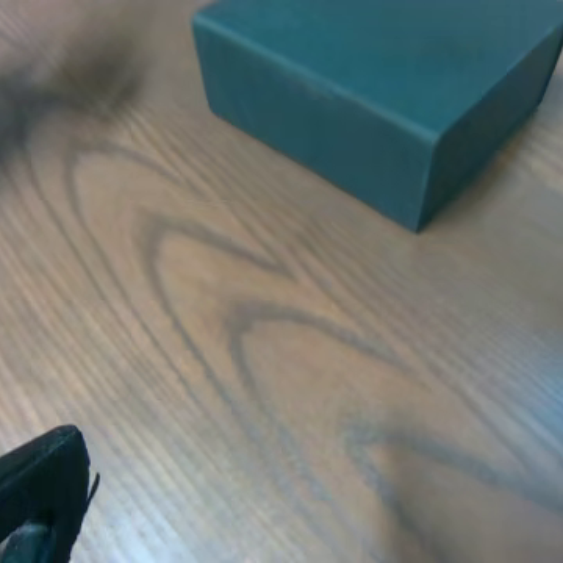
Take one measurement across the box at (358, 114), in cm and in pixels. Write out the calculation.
True size ≈ 24.0 cm
Edge pixels: (218, 114), (529, 114)
Size in the image = 529 − 218 = 311 px
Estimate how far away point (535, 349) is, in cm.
29.0
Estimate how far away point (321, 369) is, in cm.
28.5
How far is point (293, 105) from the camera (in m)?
0.335
